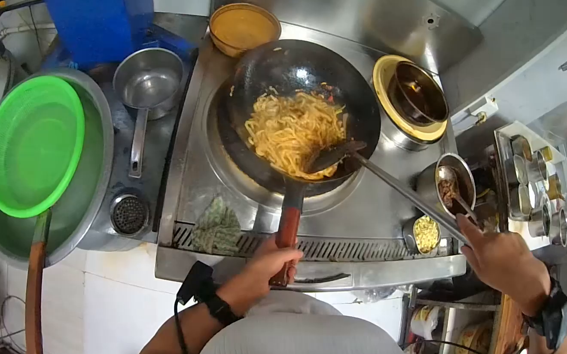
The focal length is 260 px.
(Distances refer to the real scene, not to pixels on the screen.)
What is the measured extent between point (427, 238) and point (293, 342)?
1.832ft

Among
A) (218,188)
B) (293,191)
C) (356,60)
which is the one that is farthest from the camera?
(356,60)

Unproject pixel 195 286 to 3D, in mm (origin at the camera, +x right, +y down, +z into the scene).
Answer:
(-125, 161, 343)

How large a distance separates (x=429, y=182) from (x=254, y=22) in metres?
0.719

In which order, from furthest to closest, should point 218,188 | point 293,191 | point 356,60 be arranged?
point 356,60, point 218,188, point 293,191

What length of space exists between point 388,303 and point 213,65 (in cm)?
152.9

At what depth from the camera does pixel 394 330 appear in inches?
52.85

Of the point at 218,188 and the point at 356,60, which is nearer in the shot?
the point at 218,188

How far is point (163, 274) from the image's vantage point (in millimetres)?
466

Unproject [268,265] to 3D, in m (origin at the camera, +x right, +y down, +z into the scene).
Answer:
(-0.022, 0.135, 0.385)

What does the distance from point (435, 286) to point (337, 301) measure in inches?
21.07

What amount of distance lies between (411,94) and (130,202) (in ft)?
2.805

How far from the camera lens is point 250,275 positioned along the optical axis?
37.0 cm

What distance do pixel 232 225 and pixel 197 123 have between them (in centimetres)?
25.9

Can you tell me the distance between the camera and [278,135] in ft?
1.766

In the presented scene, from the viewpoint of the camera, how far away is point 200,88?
2.044 feet

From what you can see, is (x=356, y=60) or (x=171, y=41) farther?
(x=356, y=60)

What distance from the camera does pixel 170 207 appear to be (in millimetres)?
521

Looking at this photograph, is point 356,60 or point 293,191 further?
point 356,60

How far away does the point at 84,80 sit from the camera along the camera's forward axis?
1.346ft

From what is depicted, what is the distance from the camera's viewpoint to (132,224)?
48.0 cm

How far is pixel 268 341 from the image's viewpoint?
23.1cm

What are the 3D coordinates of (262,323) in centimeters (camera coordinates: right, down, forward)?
(-2.2, 16.8, 27.0)
